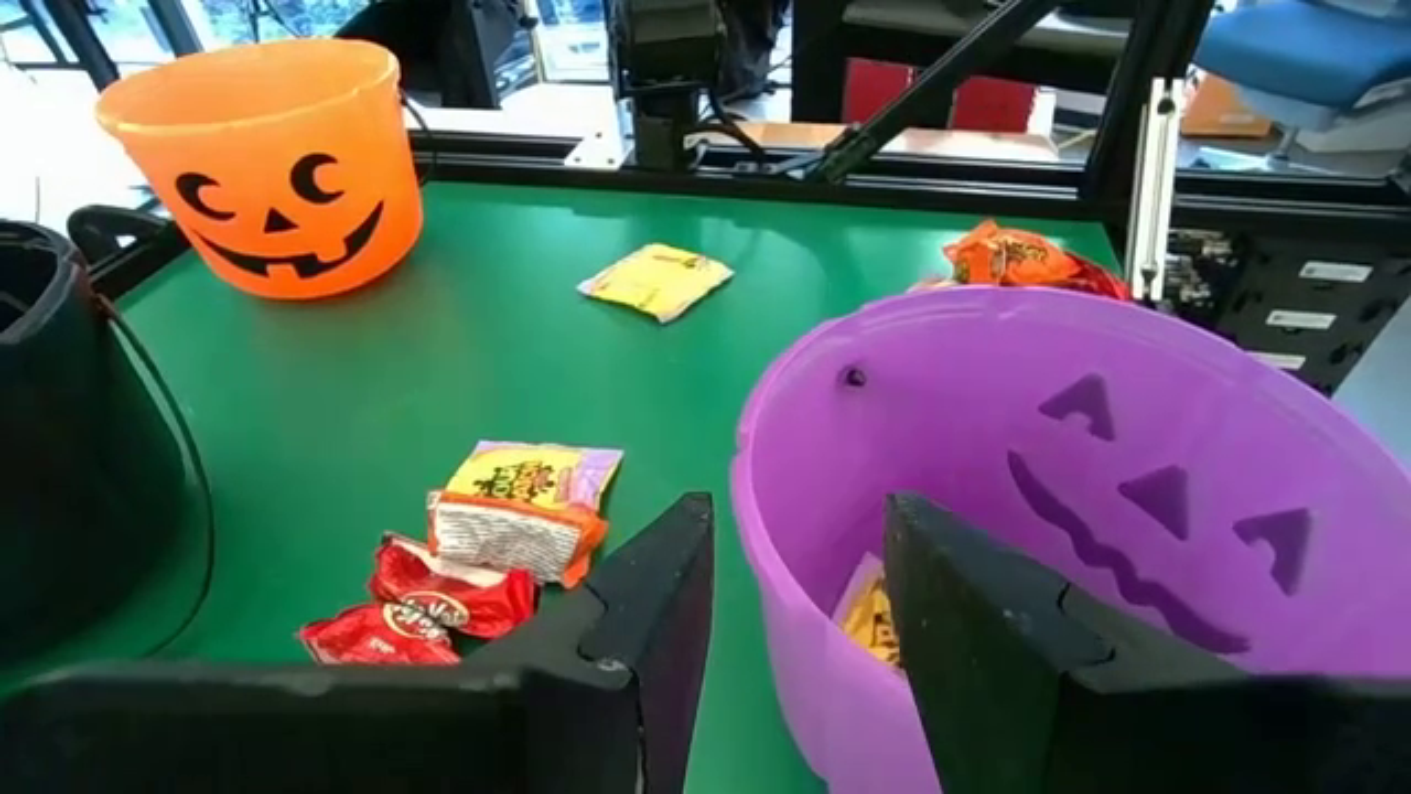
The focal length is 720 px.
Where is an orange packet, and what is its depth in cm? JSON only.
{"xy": [497, 532], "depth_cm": 31.7}
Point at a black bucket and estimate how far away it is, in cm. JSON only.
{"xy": [95, 473], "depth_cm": 28.8}
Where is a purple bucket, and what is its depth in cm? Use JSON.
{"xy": [1134, 451], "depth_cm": 26.5}
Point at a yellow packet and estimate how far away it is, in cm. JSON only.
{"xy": [664, 276], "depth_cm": 50.4}
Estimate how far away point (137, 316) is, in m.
0.497
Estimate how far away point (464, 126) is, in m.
0.704
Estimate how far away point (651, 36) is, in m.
0.519
